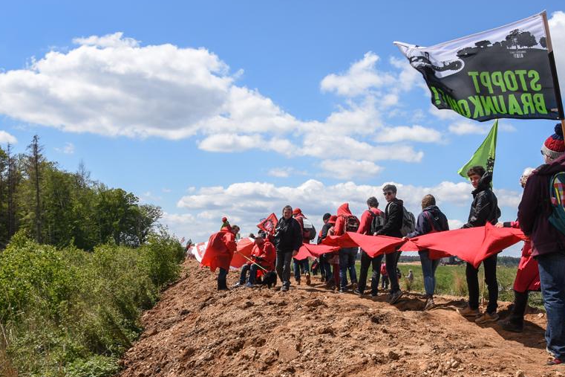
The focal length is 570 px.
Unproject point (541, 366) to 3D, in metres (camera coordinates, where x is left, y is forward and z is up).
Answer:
(-2.30, 4.97, -1.58)

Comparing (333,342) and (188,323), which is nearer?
(333,342)

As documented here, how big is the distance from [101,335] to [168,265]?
430 inches

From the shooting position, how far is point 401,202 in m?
9.95

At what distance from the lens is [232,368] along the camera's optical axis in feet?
21.1

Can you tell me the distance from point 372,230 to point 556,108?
5.18 m

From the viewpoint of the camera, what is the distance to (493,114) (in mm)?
6386

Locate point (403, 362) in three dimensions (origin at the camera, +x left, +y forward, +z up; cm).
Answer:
(-105, 487, -150)

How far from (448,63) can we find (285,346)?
3.88 metres

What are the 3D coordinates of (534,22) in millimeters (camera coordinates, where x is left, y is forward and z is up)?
(-2675, 6016, 1758)

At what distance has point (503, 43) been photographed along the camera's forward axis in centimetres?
624

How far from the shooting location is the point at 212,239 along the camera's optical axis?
12.7 metres

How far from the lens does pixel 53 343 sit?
383 inches

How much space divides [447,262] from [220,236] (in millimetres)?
5297

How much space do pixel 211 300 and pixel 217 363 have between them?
4603 millimetres

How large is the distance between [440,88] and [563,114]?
5.73ft

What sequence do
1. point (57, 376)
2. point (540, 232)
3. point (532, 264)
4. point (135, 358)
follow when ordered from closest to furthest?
point (540, 232), point (532, 264), point (57, 376), point (135, 358)

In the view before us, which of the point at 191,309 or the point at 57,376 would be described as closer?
the point at 57,376

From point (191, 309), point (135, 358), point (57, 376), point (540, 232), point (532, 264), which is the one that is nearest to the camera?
point (540, 232)

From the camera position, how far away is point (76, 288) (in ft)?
48.0

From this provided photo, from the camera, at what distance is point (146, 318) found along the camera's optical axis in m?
14.1

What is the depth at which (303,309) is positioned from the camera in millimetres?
7756

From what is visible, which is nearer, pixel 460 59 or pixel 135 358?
pixel 460 59
